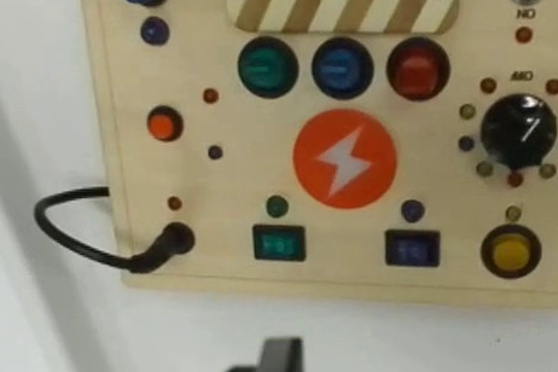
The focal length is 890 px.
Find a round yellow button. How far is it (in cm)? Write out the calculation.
Pixel: (511, 251)
Edges: (481, 252), (540, 252)
Apparent span = 540 − 481 = 59 px
Real span ≈ 2.3 cm
Depth = focal length × real span / apparent span = 890 × 2.3 / 59 = 34.7 cm
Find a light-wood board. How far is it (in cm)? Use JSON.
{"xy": [348, 284], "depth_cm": 35.9}
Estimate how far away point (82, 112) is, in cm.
37.4
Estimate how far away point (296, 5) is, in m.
0.31
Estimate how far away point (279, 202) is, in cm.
34.7
